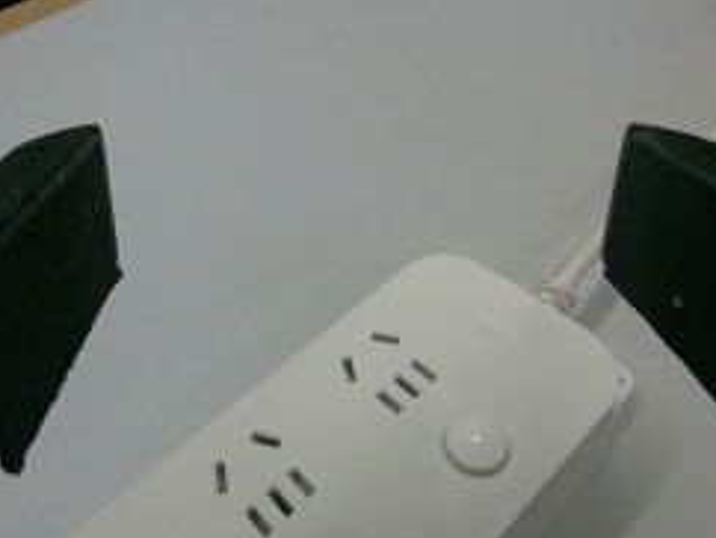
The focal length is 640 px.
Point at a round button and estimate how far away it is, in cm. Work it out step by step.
Position in the image: (477, 444)
Edges: (445, 444), (507, 444)
Apparent size = 507 − 445 = 62 px
Actual size ≈ 1.4 cm
Distance = focal length × actual size / apparent size = 640 × 1.4 / 62 = 14.5 cm
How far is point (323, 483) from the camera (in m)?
0.147
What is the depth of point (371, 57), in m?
0.353
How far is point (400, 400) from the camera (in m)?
0.161
